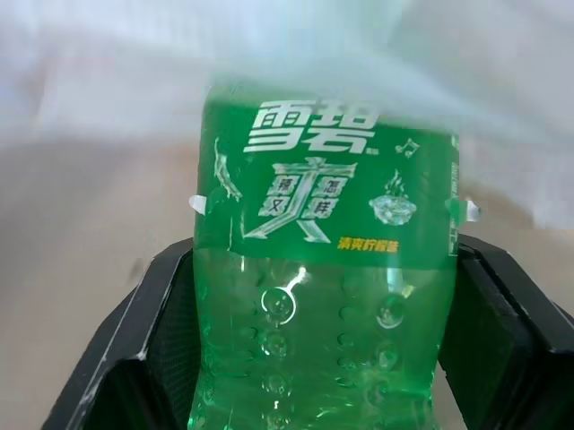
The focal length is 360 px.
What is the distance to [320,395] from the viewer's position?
0.235 feet

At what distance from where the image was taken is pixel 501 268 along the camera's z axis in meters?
0.068

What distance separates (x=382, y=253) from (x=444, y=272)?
0.045 feet

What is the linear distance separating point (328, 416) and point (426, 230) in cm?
4.2

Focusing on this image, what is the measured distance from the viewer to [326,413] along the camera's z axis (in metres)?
0.072

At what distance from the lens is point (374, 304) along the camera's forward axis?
67 mm

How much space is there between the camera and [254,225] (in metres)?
0.067

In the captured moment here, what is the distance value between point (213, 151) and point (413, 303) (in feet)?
0.158

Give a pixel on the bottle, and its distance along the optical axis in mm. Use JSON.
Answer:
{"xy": [324, 296], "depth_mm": 67}

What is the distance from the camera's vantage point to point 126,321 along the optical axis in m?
0.061

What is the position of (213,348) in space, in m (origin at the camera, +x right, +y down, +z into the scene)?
(-0.014, 0.027, 0.072)

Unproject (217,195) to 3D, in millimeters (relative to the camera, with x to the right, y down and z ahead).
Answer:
(-12, -4, 68)

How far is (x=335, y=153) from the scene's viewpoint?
66 mm

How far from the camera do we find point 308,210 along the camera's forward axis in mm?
66

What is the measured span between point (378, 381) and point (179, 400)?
39 millimetres
